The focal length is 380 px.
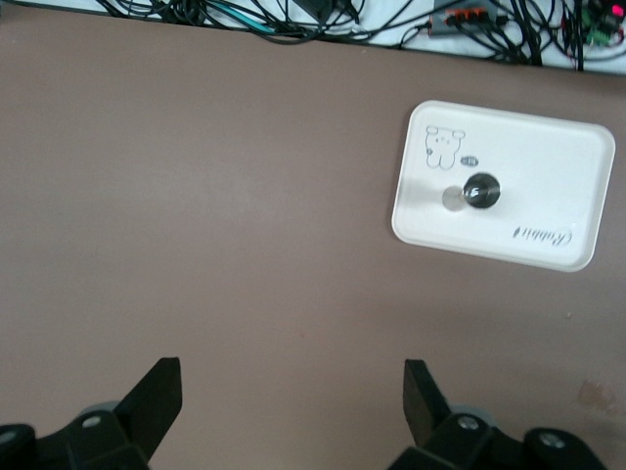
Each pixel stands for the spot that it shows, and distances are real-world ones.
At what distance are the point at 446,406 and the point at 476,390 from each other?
0.57 m

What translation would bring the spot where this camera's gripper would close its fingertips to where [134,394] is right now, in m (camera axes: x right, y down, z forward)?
(-0.048, -0.012, -0.043)

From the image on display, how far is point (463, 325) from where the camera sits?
601 mm

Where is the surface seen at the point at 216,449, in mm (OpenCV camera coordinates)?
(-169, 357, 638)

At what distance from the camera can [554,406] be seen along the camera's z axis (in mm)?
595

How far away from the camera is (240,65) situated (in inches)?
24.11

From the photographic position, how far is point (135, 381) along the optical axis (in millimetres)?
644

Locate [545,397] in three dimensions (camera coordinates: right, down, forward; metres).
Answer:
(0.364, 0.250, 0.596)

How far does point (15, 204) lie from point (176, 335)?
1.182 ft

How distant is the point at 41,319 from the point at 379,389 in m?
0.59

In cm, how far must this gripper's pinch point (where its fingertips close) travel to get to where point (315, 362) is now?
47.7

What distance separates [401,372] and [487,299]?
18.0 centimetres

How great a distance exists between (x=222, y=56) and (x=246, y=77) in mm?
54

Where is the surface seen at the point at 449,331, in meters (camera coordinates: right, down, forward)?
(0.213, 0.147, 0.603)

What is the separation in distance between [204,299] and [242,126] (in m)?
0.29

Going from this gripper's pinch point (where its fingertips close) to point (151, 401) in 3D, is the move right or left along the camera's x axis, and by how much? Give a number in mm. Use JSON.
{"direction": "left", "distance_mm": 44}

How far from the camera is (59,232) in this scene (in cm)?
64.3

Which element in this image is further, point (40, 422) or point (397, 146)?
point (40, 422)

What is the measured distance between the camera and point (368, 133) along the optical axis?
601 millimetres

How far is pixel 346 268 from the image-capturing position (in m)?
0.61

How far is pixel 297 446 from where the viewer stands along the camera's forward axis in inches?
24.71

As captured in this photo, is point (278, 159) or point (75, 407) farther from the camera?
point (75, 407)

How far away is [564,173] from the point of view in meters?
0.58

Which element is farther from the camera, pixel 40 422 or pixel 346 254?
pixel 40 422

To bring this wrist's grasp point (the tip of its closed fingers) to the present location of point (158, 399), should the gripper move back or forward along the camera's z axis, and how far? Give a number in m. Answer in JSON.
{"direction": "back", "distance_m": 0.034}
